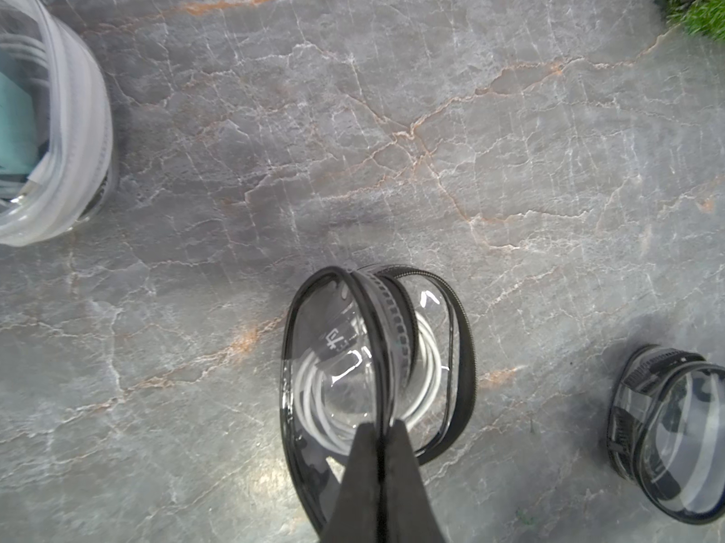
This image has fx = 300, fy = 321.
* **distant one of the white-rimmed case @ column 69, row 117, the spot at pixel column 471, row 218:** the spot at pixel column 471, row 218
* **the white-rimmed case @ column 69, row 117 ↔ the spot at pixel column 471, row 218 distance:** 20.8 cm
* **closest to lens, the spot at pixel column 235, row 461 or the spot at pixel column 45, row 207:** the spot at pixel column 45, row 207
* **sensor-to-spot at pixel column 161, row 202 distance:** 16.2 cm
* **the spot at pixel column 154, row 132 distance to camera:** 16.1 cm
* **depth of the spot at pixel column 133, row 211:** 15.9 cm
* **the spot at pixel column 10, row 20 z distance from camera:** 14.5 cm
